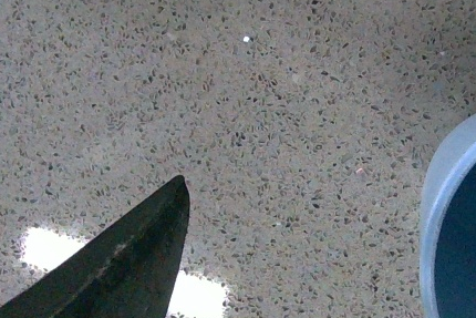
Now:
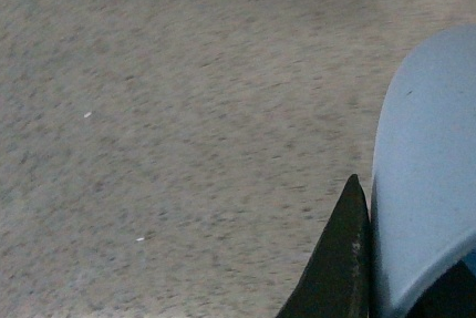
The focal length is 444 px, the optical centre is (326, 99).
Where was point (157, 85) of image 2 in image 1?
[348, 22]
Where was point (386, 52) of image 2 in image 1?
out of view
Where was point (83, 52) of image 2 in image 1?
out of view
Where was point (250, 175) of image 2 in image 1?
hidden
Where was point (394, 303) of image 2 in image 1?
on the gripper
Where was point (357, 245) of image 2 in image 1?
on the gripper
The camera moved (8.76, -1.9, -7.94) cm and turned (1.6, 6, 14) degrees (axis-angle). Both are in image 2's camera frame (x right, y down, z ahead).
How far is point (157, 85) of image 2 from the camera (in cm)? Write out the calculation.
Same point in image 1: (348, 22)
Lens distortion: small
With the camera's turn undone = (348, 22) rotated by (-1.6, -6, -14) degrees = (284, 37)
Parallax in x = 284 - 157 = 127 px
Pixels from centre = 284 - 326 = -42 px
Depth = (focal length · move right - pixels from centre · move ahead) / parallax = (444 · 8.76 - (-42) · (-7.94)) / 127 = (3889.44 - 333.48) / 127 = 3555.96 / 127 = 28.0 cm
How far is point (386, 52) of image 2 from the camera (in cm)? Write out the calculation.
Same point in image 1: out of view, so can't triangulate
Depth by eye ≈ 27.6 cm
